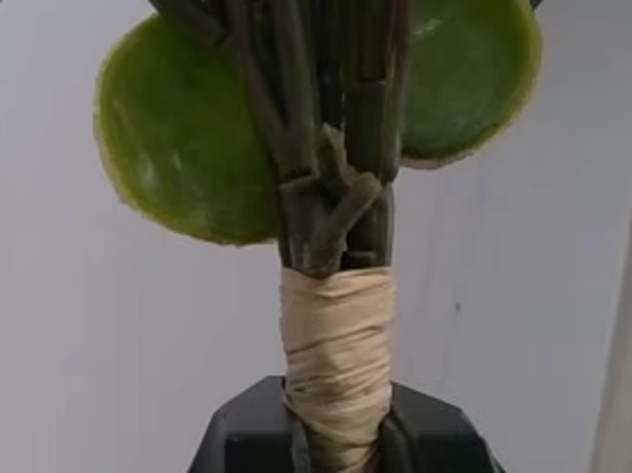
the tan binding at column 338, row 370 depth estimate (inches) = 3.3
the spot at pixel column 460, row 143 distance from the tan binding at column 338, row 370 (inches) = 1.1
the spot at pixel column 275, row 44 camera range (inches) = 3.6
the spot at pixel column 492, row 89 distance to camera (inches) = 3.7
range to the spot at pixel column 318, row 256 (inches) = 3.4
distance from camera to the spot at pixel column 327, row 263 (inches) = 3.4
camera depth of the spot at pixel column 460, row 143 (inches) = 3.7
